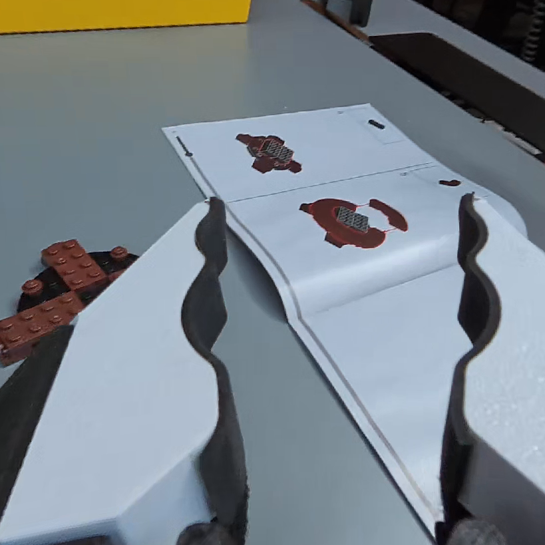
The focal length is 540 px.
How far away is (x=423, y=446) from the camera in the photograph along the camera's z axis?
21.9 centimetres

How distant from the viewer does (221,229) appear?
0.13m

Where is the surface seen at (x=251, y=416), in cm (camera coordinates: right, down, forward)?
(-0.6, 5.8, 22.6)

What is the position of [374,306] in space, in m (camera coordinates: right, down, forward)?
(0.055, 0.017, 0.273)

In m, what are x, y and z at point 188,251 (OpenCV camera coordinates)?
(-0.016, -0.005, 0.113)

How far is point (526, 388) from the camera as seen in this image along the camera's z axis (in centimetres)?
7.4

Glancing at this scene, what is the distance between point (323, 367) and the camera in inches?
9.59

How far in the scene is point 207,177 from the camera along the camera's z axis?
345 millimetres

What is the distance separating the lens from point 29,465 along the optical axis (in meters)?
0.07

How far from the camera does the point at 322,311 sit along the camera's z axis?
0.27 m

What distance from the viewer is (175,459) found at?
0.07m

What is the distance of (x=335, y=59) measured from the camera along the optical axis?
0.51 m
